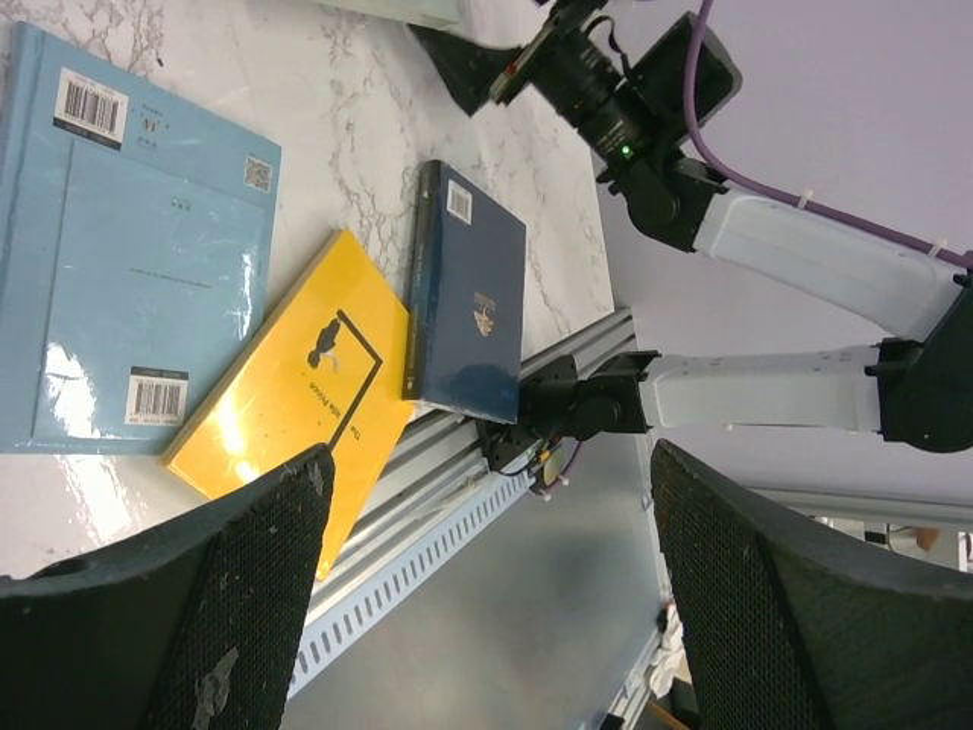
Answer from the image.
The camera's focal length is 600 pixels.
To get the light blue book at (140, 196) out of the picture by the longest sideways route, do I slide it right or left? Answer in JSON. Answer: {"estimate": "right"}
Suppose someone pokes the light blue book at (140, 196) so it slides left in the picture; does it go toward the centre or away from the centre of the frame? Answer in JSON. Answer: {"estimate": "away from the centre"}
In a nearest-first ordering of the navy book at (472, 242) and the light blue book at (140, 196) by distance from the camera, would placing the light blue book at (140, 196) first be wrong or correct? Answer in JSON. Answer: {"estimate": "correct"}
